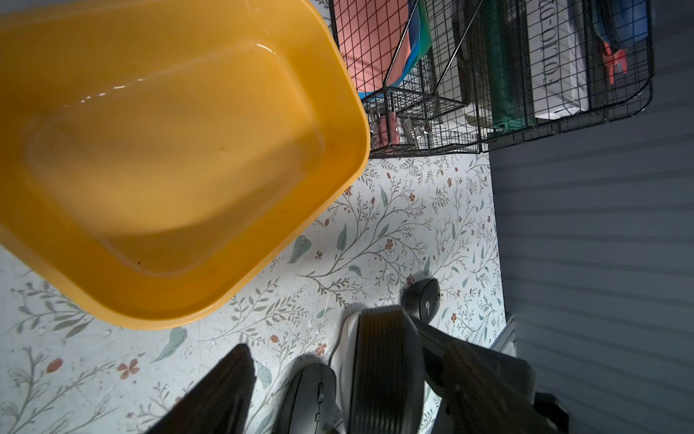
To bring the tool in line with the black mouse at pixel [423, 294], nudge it right.
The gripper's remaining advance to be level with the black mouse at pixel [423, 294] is 8.6 in.
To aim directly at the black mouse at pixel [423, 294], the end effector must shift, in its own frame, down.
